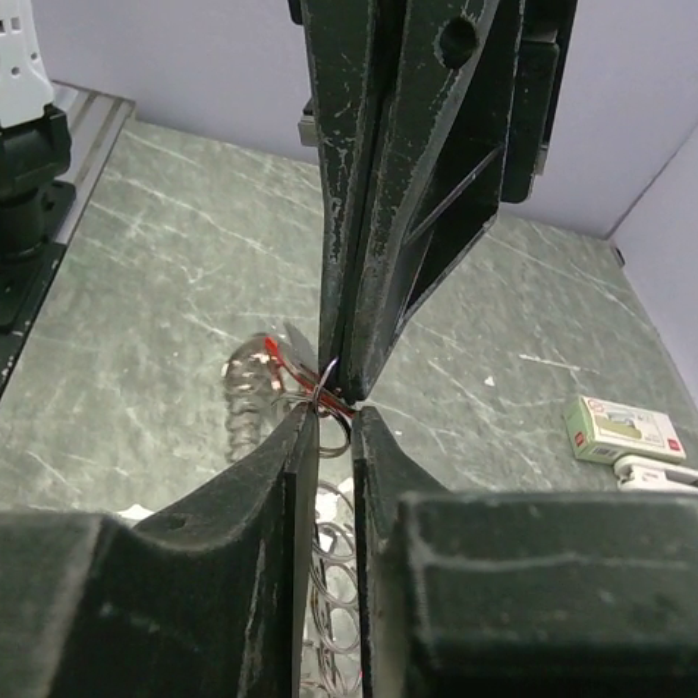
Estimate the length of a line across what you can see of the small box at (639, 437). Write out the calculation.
Real size ≈ 12.0 cm
Edges: (566, 425), (683, 445)
Apparent size = √((683 - 566)² + (445 - 425)²) = 119 px
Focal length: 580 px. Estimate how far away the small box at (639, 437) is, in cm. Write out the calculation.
Depth = focal length × real size / apparent size = 580 × 12.0 / 119 = 58.5 cm
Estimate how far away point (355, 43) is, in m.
0.124
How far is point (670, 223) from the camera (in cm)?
79.5
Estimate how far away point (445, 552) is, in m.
0.032
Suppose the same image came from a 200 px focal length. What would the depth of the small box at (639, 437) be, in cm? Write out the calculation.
Depth = focal length × real size / apparent size = 200 × 12.0 / 119 = 20.2 cm
